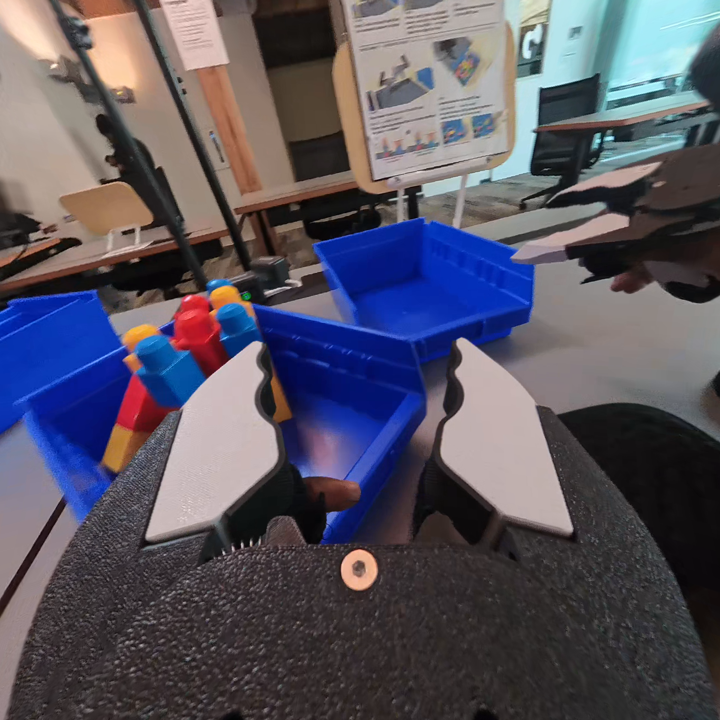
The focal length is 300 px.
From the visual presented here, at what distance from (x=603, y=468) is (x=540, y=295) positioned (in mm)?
315

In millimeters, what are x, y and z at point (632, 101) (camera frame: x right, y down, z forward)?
(3903, -3699, 4327)

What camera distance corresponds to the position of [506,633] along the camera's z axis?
0.04 metres

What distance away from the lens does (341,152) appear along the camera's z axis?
2323 millimetres

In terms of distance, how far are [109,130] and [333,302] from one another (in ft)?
10.71

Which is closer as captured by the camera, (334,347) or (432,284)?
(334,347)

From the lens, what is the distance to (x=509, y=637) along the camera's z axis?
1.67 inches

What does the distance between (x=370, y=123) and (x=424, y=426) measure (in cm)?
56.0

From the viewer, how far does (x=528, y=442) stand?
77 mm

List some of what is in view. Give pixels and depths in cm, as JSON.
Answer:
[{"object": "grey table", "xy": [584, 351], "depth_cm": 34.4}, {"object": "poster board", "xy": [428, 85], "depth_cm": 54.4}, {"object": "blue bin", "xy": [351, 393], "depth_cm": 31.7}, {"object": "empty bin", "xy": [424, 269], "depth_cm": 57.7}]

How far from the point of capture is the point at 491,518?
0.06 meters

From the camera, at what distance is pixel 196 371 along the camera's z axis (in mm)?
263

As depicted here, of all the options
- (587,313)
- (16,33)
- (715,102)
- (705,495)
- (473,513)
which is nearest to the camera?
(473,513)

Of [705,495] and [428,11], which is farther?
[428,11]

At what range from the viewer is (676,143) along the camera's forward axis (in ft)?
13.26

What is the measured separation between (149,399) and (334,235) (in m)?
2.01

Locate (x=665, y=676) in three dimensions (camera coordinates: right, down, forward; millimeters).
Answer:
(42, 44, 42)

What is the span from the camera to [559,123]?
86.26 inches
